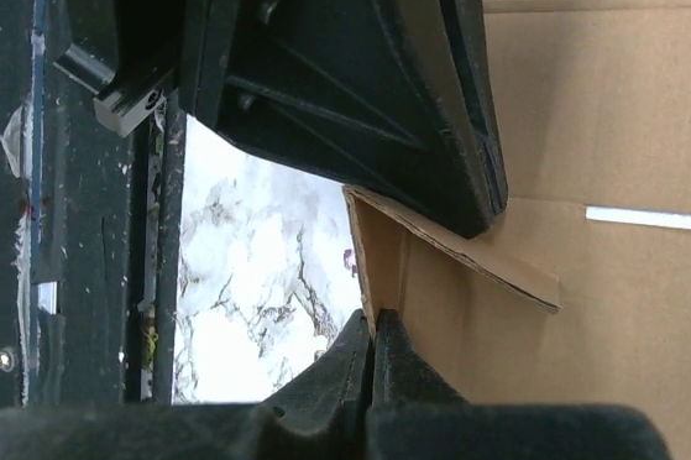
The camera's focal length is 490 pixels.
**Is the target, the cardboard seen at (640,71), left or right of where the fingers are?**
right

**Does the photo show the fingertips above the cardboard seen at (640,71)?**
no

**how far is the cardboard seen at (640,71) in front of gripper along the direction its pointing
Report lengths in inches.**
2.2

